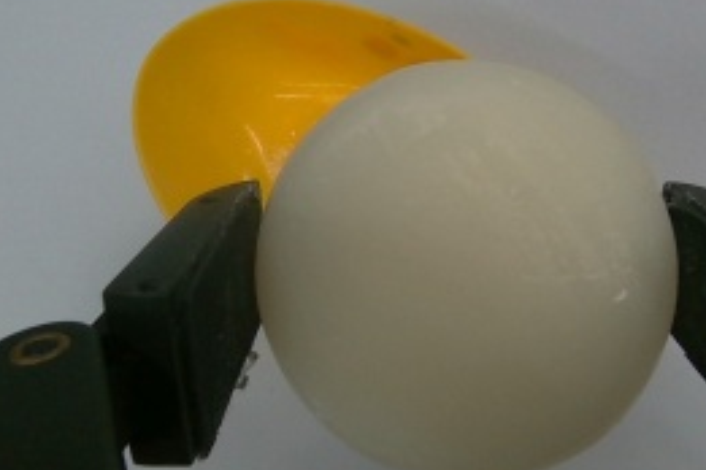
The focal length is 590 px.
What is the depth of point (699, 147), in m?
0.17
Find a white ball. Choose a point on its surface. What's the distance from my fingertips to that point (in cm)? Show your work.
Where the fingertips would meet: pixel (459, 222), depth ≈ 11.2 cm
White ball: pixel (466, 249), depth ≈ 8.4 cm
Ahead = object depth - fingertip depth = 8.4 - 11.2 = -2.8 cm
Right of the fingertips ≈ -0.1 cm
Down from the fingertips ≈ 0.2 cm
Distance = sqrt(ahead^2 + right^2 + down^2) = sqrt((-2.8)^2 + (-0.1)^2 + 0.2^2) = 2.8 cm
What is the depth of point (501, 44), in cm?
19.1
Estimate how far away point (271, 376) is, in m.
0.19
